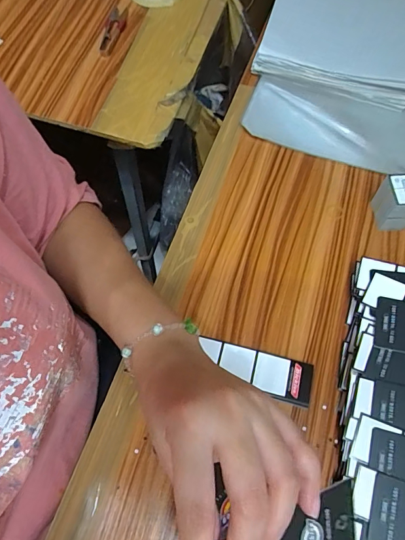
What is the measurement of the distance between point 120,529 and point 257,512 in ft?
0.623

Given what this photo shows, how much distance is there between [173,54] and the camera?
1.804 feet

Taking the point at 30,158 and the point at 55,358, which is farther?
the point at 30,158

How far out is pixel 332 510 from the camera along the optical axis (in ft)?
0.668

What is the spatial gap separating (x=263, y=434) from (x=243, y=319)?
20.2 centimetres

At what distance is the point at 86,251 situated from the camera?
30.9 cm

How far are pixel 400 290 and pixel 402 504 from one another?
179 mm

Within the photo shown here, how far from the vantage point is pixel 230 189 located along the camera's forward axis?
0.451 meters

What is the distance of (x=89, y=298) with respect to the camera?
0.963 feet

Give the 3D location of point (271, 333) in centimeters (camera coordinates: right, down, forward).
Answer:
(6.7, 6.3, 37.1)

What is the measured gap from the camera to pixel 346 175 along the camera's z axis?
0.468m

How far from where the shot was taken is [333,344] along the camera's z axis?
1.209 feet

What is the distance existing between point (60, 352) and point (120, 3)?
0.571 meters

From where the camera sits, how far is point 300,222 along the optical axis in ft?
1.426

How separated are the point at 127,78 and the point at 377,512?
55.3cm

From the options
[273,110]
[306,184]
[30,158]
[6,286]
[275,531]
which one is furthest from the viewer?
[273,110]

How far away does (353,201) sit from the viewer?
449mm

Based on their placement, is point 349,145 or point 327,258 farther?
point 349,145

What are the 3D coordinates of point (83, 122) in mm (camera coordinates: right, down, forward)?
(-148, -183, 481)

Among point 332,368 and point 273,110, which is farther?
point 273,110

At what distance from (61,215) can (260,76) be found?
358 millimetres

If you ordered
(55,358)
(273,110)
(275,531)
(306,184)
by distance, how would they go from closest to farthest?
(275,531), (55,358), (306,184), (273,110)

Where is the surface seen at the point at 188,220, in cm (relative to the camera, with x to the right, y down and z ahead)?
(-1.5, -5.4, 42.5)
